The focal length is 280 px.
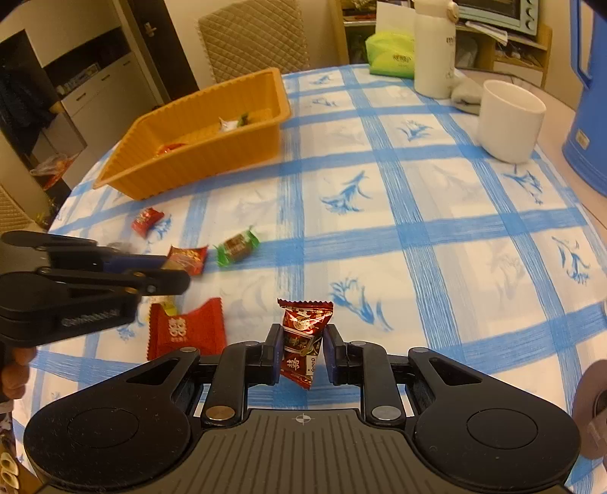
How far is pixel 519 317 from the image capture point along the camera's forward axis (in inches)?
6.94

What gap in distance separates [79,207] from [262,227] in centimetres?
41.3

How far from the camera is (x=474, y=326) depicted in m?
0.183

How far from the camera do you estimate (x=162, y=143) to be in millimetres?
444

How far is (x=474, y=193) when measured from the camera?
9.97 inches

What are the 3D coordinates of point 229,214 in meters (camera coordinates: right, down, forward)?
(-0.079, -0.053, 0.298)

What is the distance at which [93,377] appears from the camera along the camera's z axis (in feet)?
0.705

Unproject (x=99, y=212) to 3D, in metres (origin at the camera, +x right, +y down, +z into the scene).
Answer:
(-0.337, -0.084, 0.377)

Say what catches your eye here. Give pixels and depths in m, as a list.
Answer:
- blue-checked tablecloth (417, 235): 0.239 m
- green-ended sweet (237, 246): 0.251 m
- glossy dark-red candy (304, 339): 0.141 m
- smooth white cup (510, 120): 0.222 m

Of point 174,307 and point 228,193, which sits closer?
point 174,307

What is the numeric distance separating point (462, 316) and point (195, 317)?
8.25 inches

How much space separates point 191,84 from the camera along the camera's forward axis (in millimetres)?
2571

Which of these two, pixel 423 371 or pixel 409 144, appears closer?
pixel 423 371

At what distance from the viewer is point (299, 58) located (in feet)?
3.145

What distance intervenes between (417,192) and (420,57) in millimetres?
279

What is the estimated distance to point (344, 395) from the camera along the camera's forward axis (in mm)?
179

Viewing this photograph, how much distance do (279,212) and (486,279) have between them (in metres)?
0.206

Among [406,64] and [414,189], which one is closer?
[414,189]
